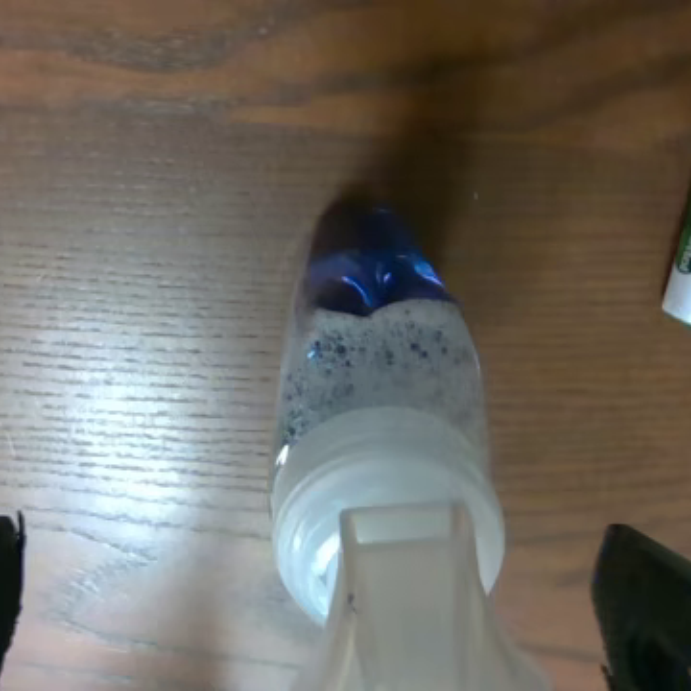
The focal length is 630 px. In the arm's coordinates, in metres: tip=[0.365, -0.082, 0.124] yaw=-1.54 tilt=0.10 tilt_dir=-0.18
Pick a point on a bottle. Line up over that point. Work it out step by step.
Bottle: pixel (384, 501)
Spot straight below the gripper: (302, 529)
Offset right in the image ≈ 0.012 m
Offset up in the image ≈ 0.009 m
Image right, in the arm's axes = (cos(yaw), sin(yaw)) = (cos(-1.54), sin(-1.54)) = (0.031, -1.000)
Image up, in the arm's axes = (-sin(yaw), cos(yaw)) = (1.000, 0.031)
Move = offset right × image right + offset up × image up = 0.012 × (0.031, -1.000) + 0.009 × (1.000, 0.031) = (0.009, -0.012) m
Goal = tip + move = (0.365, -0.082) + (0.009, -0.012) = (0.374, -0.094) m
Distance to move = √(0.009² + (-0.012)²) = 0.015 m
Already lined up (within 0.02 m)? 0.015 < 0.02, so yes
